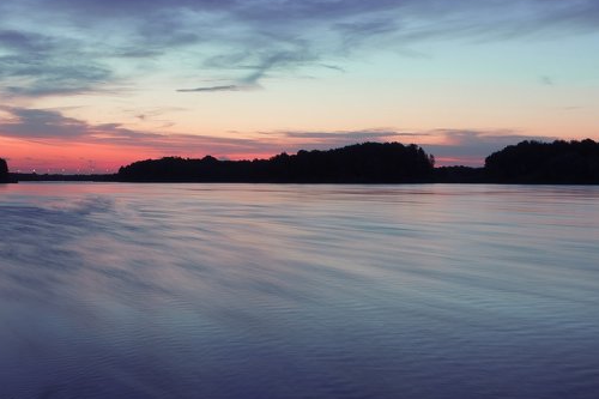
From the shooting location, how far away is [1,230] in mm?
43571

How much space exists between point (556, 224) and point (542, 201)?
35700 millimetres

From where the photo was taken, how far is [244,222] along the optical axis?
1944 inches

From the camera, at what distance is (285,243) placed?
112 ft

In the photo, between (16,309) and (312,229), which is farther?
(312,229)

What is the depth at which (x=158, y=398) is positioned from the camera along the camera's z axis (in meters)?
10.1

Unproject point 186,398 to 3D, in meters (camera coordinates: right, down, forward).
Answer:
(-1.39, 2.47, 10.05)

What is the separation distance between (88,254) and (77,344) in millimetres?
17246

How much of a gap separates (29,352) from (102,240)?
81.2ft

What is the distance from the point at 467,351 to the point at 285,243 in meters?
21.9

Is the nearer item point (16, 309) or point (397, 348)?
point (397, 348)

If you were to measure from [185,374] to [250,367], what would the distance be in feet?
3.20

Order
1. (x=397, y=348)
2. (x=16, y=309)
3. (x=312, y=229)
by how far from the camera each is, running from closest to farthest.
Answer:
(x=397, y=348)
(x=16, y=309)
(x=312, y=229)

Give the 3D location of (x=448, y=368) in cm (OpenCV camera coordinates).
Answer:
(216, 242, 1129)

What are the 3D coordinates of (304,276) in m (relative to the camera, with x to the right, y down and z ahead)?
(0.20, 2.20, 22.80)

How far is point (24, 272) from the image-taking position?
24.5 metres

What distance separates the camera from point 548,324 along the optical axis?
14.5 meters

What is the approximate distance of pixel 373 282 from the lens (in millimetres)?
21151

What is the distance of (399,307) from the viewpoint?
1685cm

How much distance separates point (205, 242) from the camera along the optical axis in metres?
35.3

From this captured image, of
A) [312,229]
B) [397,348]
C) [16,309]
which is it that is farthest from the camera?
[312,229]

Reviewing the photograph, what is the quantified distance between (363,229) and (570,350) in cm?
2989
